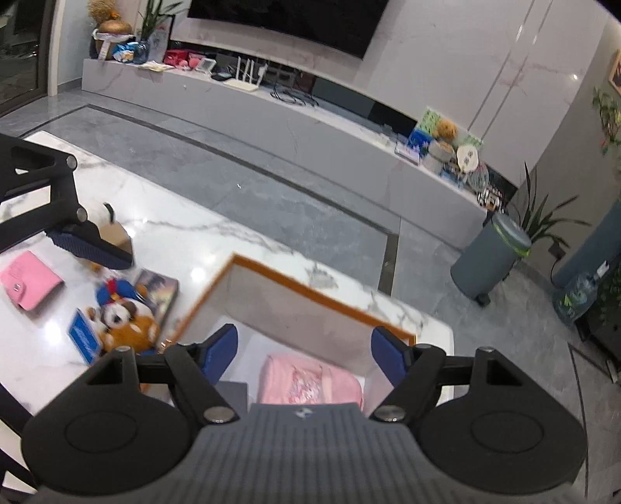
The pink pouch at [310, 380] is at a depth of 0.29 meters.
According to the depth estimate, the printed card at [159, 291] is 0.33 meters from the camera.
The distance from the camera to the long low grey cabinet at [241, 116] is 1.49 meters.
